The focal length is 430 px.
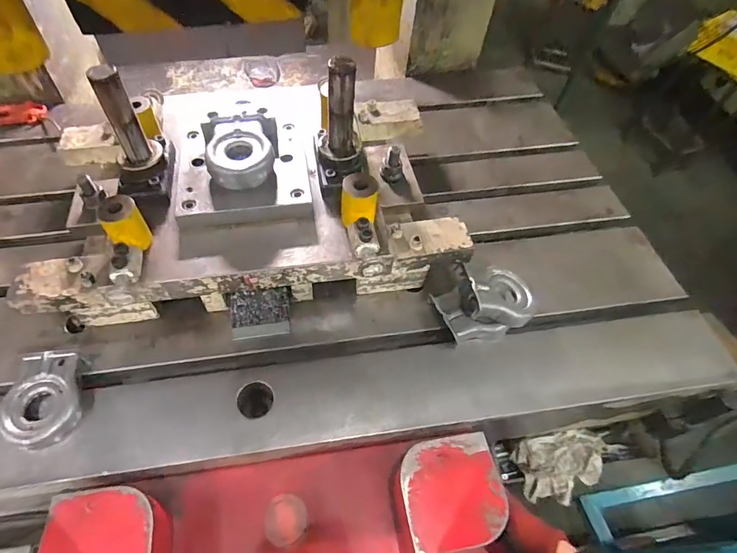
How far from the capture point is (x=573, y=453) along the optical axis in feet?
2.61

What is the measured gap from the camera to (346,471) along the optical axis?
0.59m

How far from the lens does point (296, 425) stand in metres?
0.59

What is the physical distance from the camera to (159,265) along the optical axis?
0.57 metres

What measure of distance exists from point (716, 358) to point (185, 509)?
2.597ft

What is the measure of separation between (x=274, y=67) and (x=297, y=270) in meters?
1.20

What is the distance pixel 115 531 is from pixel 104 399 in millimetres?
184

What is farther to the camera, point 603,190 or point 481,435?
point 603,190

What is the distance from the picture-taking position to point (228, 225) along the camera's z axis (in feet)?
2.05

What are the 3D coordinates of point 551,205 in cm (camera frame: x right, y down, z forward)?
(36.2, -14.2, 88.7)

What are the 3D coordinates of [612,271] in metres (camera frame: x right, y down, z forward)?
(0.408, -0.010, 0.758)

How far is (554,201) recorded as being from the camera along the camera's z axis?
2.902ft

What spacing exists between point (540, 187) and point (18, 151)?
106.2 centimetres

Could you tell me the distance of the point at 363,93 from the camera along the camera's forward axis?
108.6 centimetres

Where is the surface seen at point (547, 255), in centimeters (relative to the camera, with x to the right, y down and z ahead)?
(30.1, -3.6, 75.4)

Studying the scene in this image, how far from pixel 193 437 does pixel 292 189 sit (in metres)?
0.38

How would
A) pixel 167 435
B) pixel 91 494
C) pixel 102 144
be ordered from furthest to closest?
pixel 102 144 > pixel 167 435 > pixel 91 494

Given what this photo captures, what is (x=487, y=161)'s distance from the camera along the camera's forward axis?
0.91 metres

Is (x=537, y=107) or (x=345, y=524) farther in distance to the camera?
(x=537, y=107)

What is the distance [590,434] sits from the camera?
816 mm

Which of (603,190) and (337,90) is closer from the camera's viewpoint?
(337,90)

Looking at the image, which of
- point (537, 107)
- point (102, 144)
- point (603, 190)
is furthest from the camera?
point (537, 107)

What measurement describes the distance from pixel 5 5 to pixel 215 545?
1.988ft
